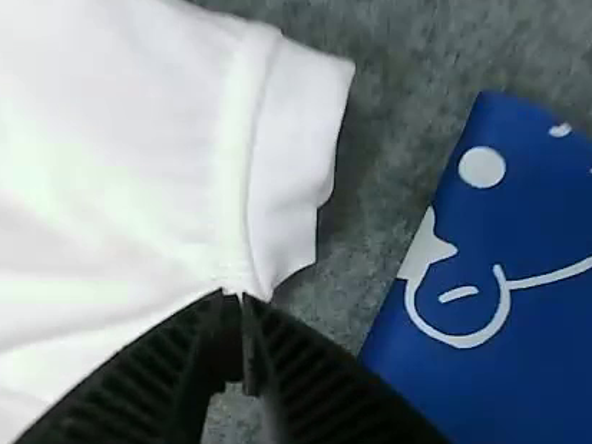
Tell me which of the spot at x=571, y=30 and the spot at x=364, y=434 sits nearer to the lens. The spot at x=364, y=434.
The spot at x=416, y=431 — depth? Roughly is fine. Around 9 cm.
From where this photo was taken, how far away is the spot at x=187, y=89? Roughly is fine. Around 15 cm.
